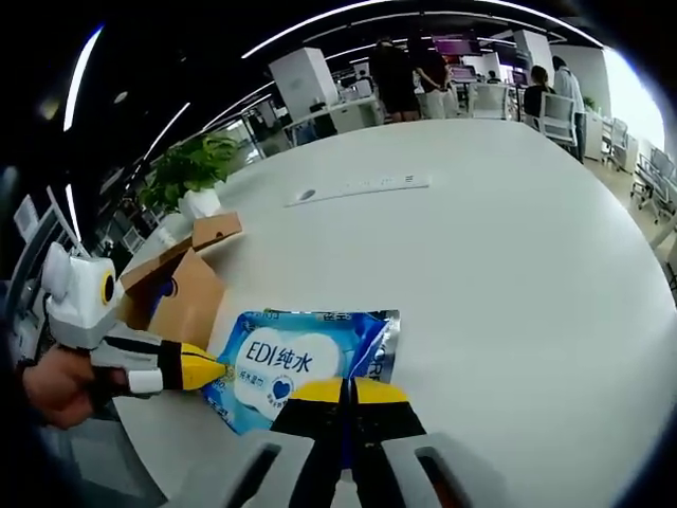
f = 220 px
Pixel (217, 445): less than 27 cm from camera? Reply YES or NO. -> YES
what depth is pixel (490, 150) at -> approx. 38.3 cm
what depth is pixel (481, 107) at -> approx. 144.3 cm
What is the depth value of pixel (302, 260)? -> approx. 30.4 cm
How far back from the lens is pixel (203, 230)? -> approx. 29.0 cm
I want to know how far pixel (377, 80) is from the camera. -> approx. 186.2 cm
